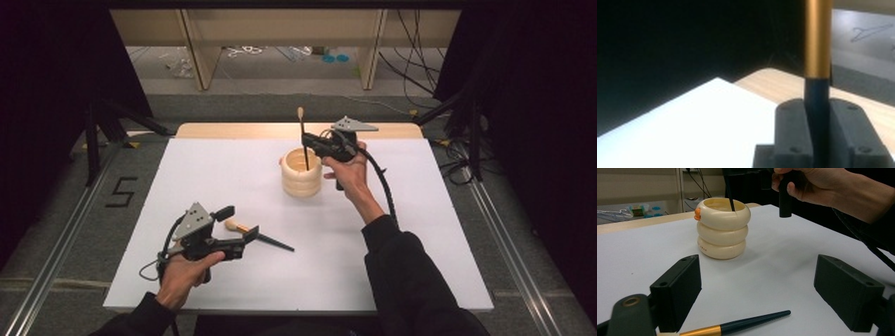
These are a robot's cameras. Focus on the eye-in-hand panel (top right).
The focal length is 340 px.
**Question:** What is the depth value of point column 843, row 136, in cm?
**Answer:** About 7.8 centimeters

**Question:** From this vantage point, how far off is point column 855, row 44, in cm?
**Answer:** About 212.0 centimeters

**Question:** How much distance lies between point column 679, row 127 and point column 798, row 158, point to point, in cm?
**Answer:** About 38.4 centimeters

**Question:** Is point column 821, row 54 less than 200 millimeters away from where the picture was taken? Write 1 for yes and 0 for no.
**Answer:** 1

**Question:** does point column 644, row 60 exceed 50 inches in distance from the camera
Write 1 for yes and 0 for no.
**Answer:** 0

